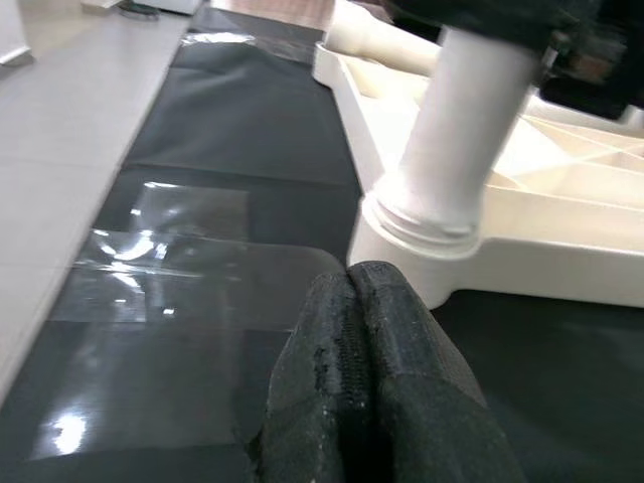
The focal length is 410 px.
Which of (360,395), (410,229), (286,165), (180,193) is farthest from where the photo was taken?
(286,165)

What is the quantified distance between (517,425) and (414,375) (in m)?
0.139

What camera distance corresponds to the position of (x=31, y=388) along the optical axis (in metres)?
0.136

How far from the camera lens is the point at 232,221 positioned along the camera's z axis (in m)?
0.235

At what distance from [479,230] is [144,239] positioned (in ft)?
0.553

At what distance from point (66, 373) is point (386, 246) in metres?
0.138

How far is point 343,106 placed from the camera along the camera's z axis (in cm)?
37.4

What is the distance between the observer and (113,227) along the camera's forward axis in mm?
208

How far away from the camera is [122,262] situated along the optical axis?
19.2 centimetres

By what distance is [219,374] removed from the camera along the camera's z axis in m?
0.155

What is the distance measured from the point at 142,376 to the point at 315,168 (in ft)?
0.650

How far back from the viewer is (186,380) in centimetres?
15.1

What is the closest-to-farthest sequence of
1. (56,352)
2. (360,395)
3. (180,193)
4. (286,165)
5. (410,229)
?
1. (360,395)
2. (56,352)
3. (410,229)
4. (180,193)
5. (286,165)

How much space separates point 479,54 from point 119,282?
0.177 meters

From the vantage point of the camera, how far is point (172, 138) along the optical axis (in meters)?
0.298

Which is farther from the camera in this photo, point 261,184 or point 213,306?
point 261,184

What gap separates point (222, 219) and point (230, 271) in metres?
0.044

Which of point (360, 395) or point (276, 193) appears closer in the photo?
point (360, 395)

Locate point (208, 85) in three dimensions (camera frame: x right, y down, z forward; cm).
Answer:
(-11.7, -14.7, 38.9)

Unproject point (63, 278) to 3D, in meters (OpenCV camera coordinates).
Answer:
(-0.118, 0.019, 0.176)

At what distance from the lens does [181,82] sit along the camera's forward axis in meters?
0.382

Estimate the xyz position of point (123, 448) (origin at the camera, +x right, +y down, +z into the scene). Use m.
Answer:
(-0.067, 0.069, 0.127)

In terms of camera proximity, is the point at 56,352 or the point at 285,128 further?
the point at 285,128
